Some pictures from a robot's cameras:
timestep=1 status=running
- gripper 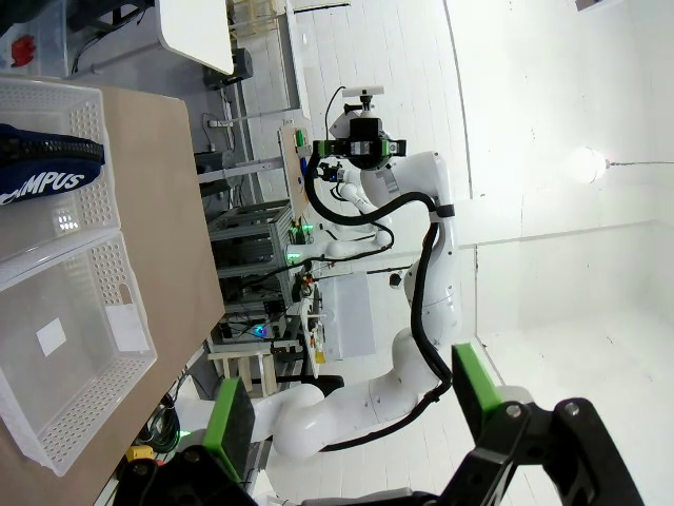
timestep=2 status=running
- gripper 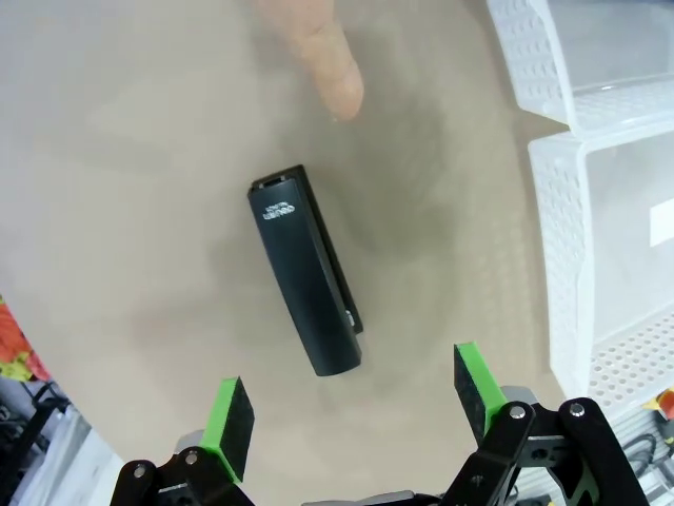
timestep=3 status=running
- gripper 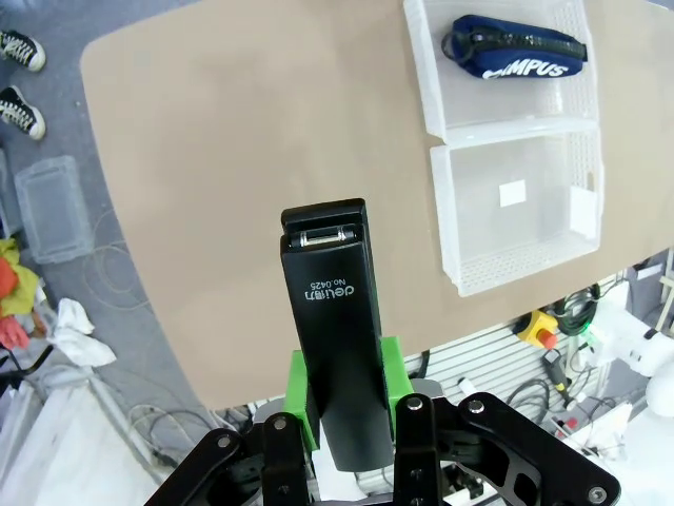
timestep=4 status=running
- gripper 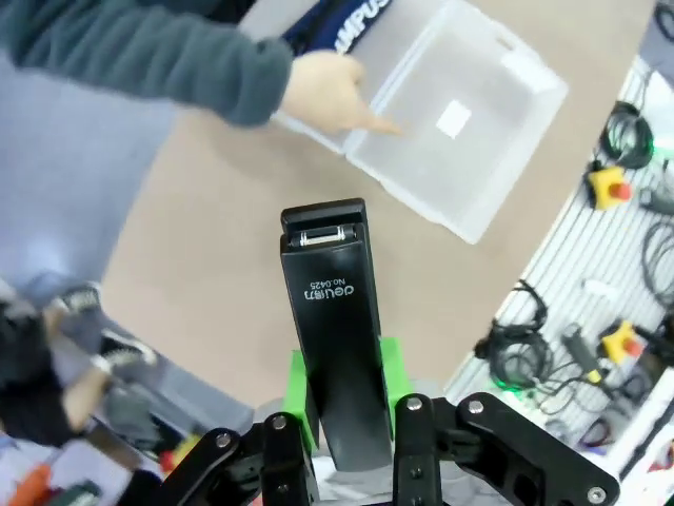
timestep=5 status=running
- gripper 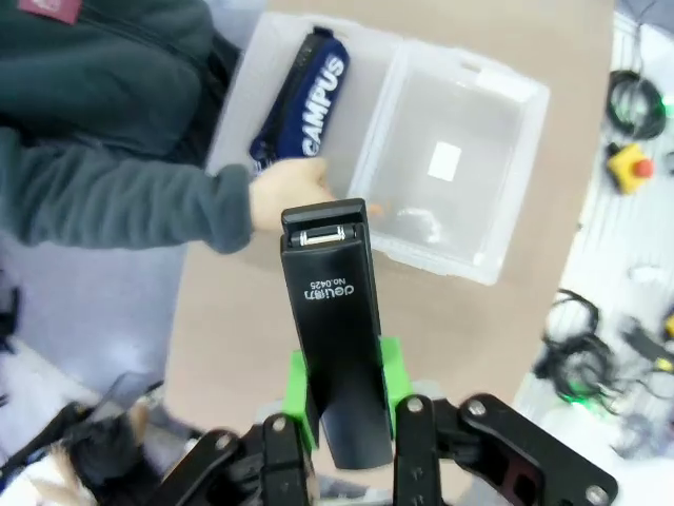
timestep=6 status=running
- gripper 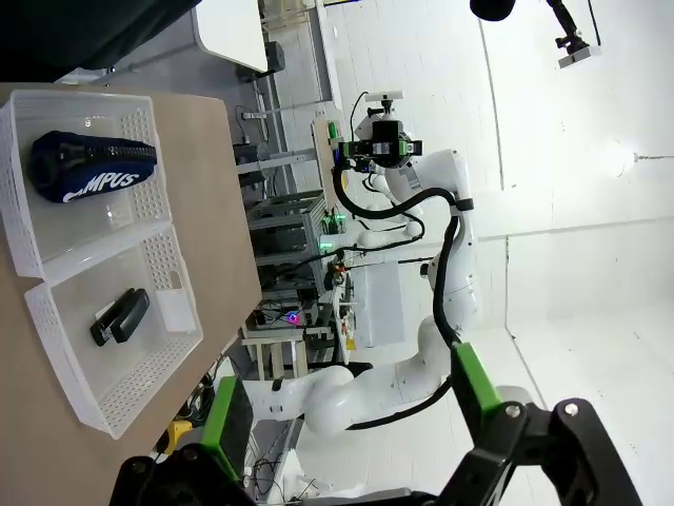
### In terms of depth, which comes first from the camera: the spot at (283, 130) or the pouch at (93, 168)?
the pouch at (93, 168)

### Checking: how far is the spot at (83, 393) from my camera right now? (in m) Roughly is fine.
0.4 metres

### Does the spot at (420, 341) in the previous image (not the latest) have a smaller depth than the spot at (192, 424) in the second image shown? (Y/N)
N

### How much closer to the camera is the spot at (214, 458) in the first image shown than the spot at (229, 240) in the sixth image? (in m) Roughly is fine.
0.9 metres

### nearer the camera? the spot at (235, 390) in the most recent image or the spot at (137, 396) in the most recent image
the spot at (235, 390) in the most recent image

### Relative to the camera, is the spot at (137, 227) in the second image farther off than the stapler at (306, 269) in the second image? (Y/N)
Y

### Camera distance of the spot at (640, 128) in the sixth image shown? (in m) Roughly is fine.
3.4 metres

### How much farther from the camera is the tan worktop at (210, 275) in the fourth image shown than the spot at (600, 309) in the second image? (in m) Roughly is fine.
0.3 metres

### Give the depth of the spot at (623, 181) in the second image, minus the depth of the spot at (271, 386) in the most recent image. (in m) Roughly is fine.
-0.7 metres

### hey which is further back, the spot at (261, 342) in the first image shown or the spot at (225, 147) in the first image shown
the spot at (225, 147) in the first image shown

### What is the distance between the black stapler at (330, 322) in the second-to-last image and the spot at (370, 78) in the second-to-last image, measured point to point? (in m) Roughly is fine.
0.5 metres

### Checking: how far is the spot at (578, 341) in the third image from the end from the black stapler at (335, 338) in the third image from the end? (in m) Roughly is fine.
0.8 metres

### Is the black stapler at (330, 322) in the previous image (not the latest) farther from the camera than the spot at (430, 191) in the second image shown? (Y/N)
N

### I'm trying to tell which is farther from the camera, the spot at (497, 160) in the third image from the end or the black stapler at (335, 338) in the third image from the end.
the spot at (497, 160) in the third image from the end

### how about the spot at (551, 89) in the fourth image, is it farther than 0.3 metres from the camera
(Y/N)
Y

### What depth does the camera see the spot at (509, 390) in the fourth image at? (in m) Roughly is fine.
0.7 metres

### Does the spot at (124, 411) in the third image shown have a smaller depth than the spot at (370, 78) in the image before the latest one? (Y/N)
N

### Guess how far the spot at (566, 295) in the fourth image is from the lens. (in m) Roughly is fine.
0.7 metres

